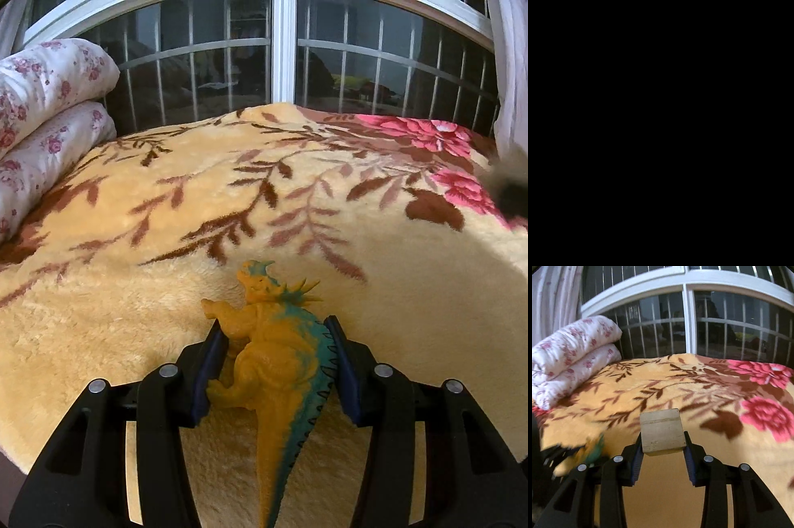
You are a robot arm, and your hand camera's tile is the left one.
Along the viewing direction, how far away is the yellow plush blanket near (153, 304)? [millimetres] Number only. 140
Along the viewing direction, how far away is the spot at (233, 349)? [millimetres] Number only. 106
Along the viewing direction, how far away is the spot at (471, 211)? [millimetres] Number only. 256
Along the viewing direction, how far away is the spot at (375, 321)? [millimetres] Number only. 127
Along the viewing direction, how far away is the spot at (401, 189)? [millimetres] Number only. 283
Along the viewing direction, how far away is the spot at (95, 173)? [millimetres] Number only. 312
